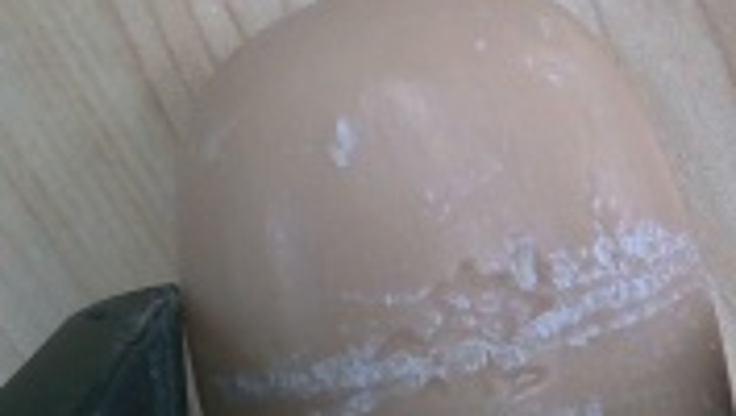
1. Distance of the soap at (471, 376) from the lens? Use millimetres. No need to be exact. Just the number.
76
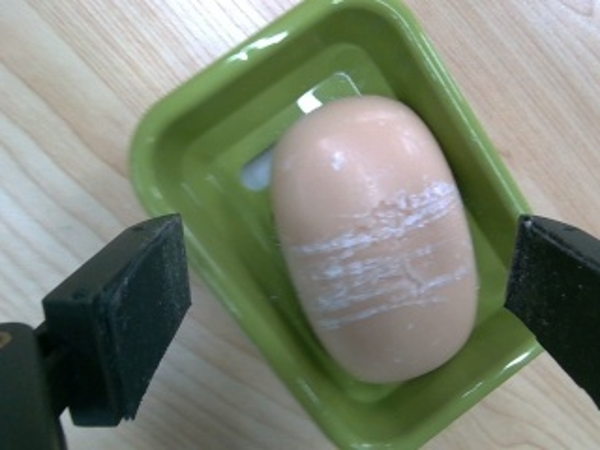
2. Distance of the green dish at (212, 141) from the lens? Use millimetres. No need to be exact. Just the number.
133
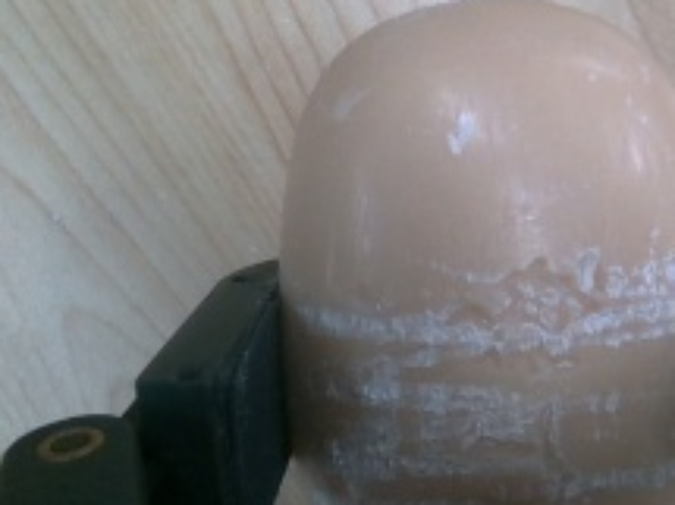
3. Distance of the tan soap bar at (497, 227) from the lens? Use millimetres. No need to be exact. Just the number.
72
